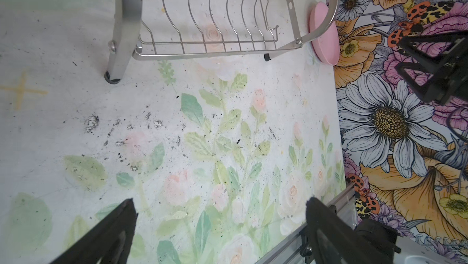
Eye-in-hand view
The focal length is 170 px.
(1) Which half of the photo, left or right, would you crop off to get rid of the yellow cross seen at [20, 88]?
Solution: Left
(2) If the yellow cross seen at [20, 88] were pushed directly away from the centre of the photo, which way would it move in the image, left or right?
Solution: Left
